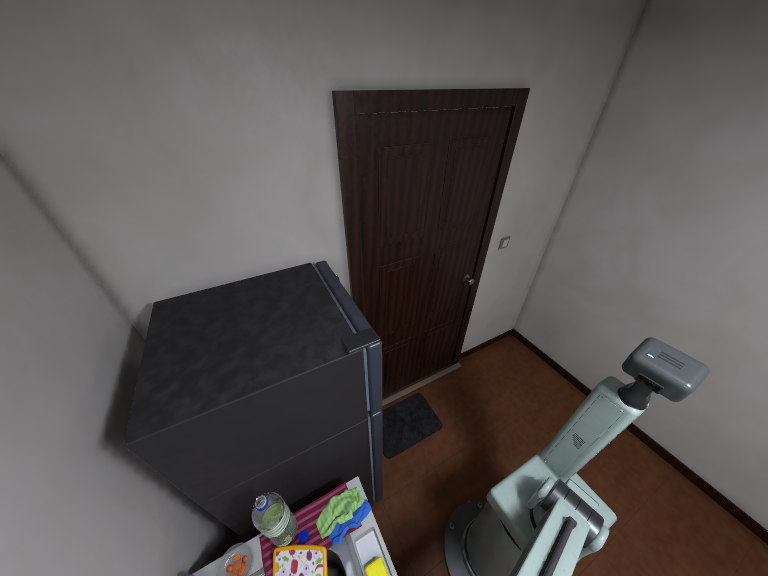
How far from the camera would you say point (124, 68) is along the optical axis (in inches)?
27.96

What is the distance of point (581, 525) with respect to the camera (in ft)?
2.63

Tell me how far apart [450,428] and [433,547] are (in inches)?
27.51

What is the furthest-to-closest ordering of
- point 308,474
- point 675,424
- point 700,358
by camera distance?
point 675,424
point 700,358
point 308,474

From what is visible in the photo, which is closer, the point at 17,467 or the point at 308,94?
the point at 17,467

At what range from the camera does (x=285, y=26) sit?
810mm

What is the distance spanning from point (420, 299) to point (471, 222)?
57.0cm

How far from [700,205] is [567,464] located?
4.944ft

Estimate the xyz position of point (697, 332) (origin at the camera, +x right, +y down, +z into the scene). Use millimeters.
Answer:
(1798, 255, 1567)

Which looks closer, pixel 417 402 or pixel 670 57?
pixel 670 57

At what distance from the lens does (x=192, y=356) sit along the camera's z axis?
768mm

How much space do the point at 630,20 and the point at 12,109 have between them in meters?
2.47

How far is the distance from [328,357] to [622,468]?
7.630ft

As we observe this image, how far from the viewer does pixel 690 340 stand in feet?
5.26

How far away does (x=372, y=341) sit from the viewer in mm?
798

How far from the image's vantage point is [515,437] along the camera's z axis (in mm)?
2017

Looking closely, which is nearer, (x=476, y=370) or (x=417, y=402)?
(x=417, y=402)

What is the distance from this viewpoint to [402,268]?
1.55 m

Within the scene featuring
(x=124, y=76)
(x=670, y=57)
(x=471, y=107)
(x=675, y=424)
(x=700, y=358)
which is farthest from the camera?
(x=675, y=424)

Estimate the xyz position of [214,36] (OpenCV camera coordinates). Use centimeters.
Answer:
(-46.8, -69.4, 75.4)

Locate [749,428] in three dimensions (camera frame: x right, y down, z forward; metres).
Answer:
(1.994, 0.767, 1.491)

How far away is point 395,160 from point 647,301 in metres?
1.83

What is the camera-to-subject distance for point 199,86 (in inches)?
31.21
